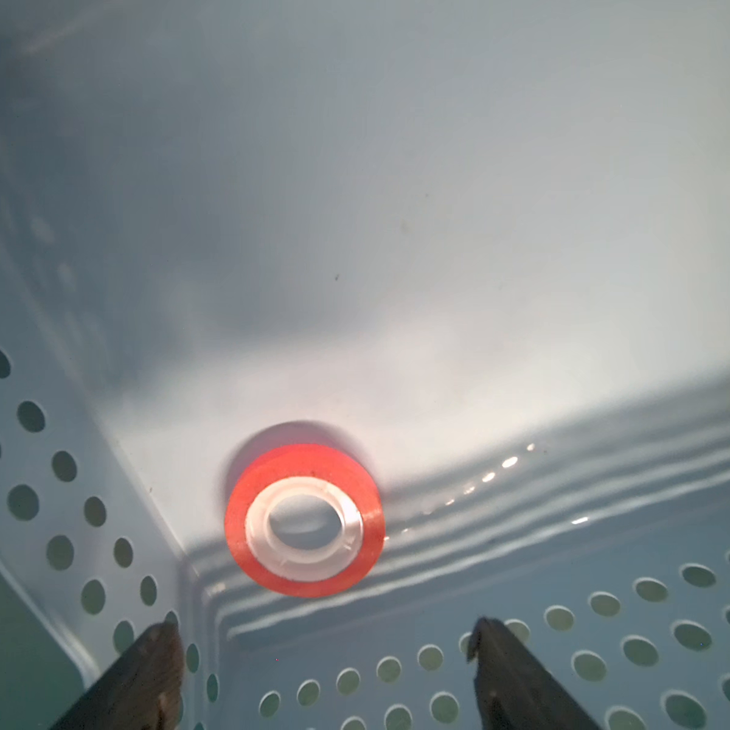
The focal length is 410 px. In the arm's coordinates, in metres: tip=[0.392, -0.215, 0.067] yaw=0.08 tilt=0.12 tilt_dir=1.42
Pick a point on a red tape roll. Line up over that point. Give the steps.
Red tape roll: pixel (306, 460)
Where the gripper would land: (327, 499)
Error right in the picture ≈ -0.006 m
Error up in the picture ≈ 0.014 m
Picture right, in the arm's axes = (cos(yaw), sin(yaw)) = (cos(0.08), sin(0.08)) = (0.997, 0.080)
Picture up, in the arm's axes = (-sin(yaw), cos(yaw)) = (-0.080, 0.997)
Move = error right * picture right + error up * picture up = -0.006 * (0.997, 0.080) + 0.014 * (-0.080, 0.997) = (-0.007, 0.013) m
Target = tip + move = (0.392, -0.215) + (-0.007, 0.013) = (0.385, -0.202) m
Length of the move = sqrt((-0.007)^2 + 0.013^2) = 0.015 m
Lined up already (within 0.02 m)? 0.015 < 0.02, so yes
